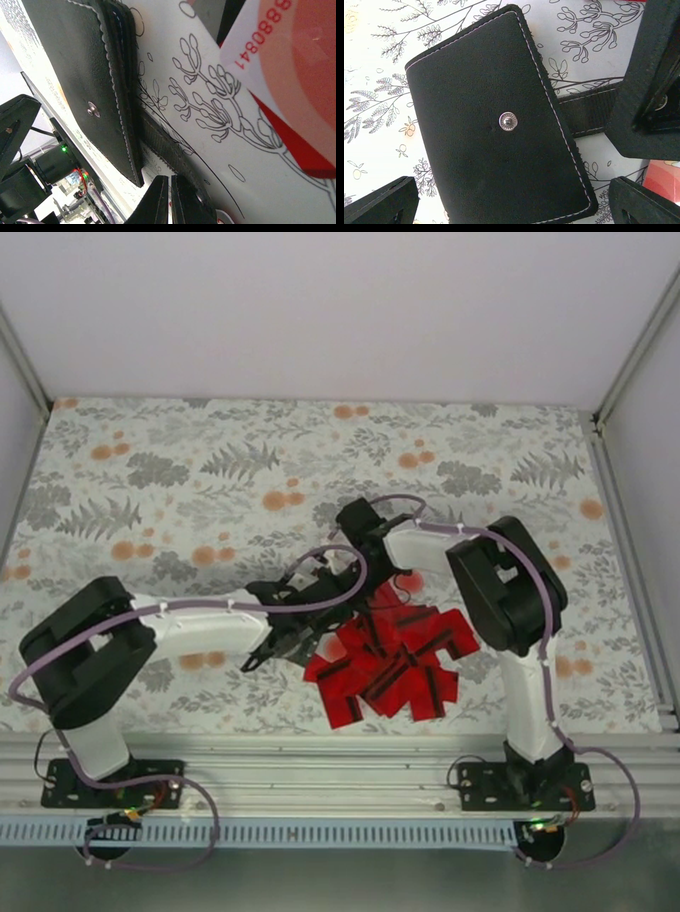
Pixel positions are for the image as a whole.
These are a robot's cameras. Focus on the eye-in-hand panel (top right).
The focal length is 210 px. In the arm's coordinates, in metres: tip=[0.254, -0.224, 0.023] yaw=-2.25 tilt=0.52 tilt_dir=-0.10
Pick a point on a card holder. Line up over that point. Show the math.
Card holder: at (497, 128)
Going straight down, the gripper lands at: (516, 185)
Error right in the image ~ -0.009 m
Error up in the image ~ 0.027 m
Image right, in the arm's axes = (cos(yaw), sin(yaw)) = (cos(-2.25), sin(-2.25)) = (-0.628, -0.778)
Image up, in the arm's axes = (-sin(yaw), cos(yaw)) = (0.778, -0.628)
Move = error right * image right + error up * image up = -0.009 * (-0.628, -0.778) + 0.027 * (0.778, -0.628) = (0.027, -0.010) m
Target = tip + move = (0.254, -0.224) + (0.027, -0.010) = (0.281, -0.234) m
Length of the move = sqrt(0.027**2 + (-0.010)**2) = 0.029 m
Lined up before moving (within 0.02 m)? 0.029 >= 0.02, so no
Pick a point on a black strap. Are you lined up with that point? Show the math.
Black strap: at (590, 110)
Going straight down, the gripper lands at: (516, 185)
Error right in the image ~ 0.034 m
Error up in the image ~ 0.036 m
Image right, in the arm's axes = (cos(yaw), sin(yaw)) = (cos(-2.25), sin(-2.25)) = (-0.628, -0.778)
Image up, in the arm's axes = (-sin(yaw), cos(yaw)) = (0.778, -0.628)
Move = error right * image right + error up * image up = 0.034 * (-0.628, -0.778) + 0.036 * (0.778, -0.628) = (0.007, -0.049) m
Target = tip + move = (0.254, -0.224) + (0.007, -0.049) = (0.261, -0.273) m
Length of the move = sqrt(0.007**2 + (-0.049)**2) = 0.049 m
Lined up (within 0.02 m)? 0.049 >= 0.02, so no
